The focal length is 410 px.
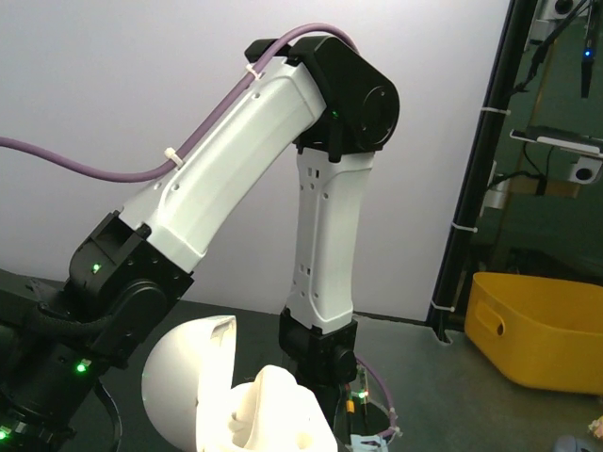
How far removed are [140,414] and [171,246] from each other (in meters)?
0.316

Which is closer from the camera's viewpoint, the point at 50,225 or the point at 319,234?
the point at 319,234

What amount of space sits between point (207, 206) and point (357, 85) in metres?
0.158

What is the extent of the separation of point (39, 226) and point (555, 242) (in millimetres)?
2940

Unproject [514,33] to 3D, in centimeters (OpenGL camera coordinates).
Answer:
(33.8, 30.7, -68.0)

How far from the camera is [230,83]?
715 mm

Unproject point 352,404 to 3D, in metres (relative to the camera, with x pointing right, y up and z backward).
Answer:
(0.069, -0.244, -0.563)

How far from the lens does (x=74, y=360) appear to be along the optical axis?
255 mm

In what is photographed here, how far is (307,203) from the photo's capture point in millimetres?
410

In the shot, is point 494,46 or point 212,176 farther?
point 494,46

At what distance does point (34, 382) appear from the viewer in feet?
0.808

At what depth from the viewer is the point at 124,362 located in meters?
0.272

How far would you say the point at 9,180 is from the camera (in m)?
0.751

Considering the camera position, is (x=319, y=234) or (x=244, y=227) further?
(x=244, y=227)

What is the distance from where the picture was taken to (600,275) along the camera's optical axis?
2.821 meters

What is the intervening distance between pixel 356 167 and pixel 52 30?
643 millimetres

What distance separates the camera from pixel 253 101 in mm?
307

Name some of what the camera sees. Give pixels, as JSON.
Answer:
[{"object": "case", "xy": [242, 395]}, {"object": "yellow bin", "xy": [562, 330]}]
